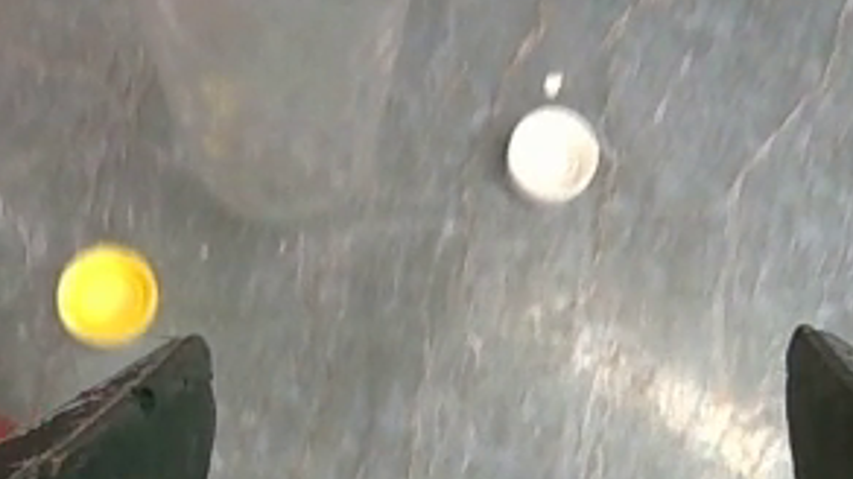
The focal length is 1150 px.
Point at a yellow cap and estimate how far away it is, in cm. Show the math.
Location: (109, 287)
Edges: (56, 296), (159, 296)
Size in pixels = 159 - 56 = 103 px
Actual size ≈ 3.1 cm
Depth = focal length * actual size / size in pixels = 1150 * 3.1 / 103 = 34.6 cm
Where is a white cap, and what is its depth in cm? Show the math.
Location: (550, 144)
Edges: (511, 135), (595, 177)
Size in pixels = sqrt((595 - 511)^2 + (177 - 135)^2) = 94 px
Actual size ≈ 3.3 cm
Depth = focal length * actual size / size in pixels = 1150 * 3.3 / 94 = 40.4 cm
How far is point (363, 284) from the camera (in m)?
0.390
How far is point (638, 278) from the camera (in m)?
0.405
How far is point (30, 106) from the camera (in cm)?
38.7
